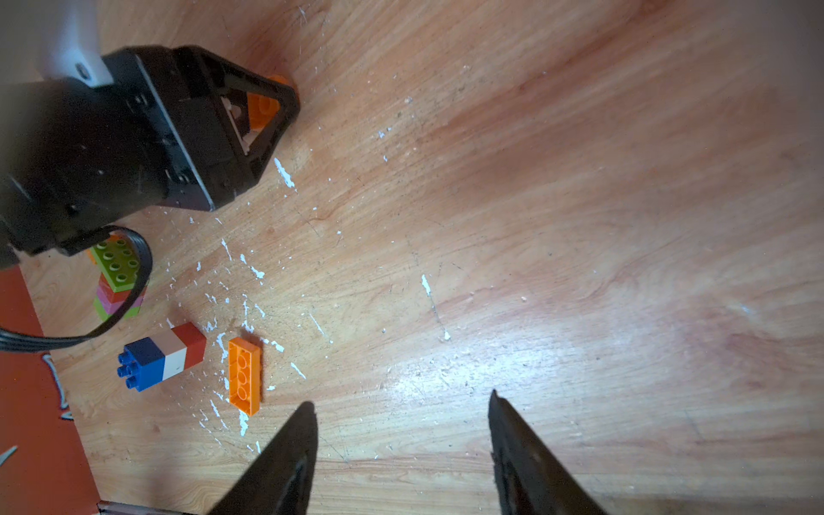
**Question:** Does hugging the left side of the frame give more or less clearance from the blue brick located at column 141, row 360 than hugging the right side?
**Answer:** Less

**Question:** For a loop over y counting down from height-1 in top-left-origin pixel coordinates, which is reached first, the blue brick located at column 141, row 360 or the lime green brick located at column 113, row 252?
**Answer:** The blue brick

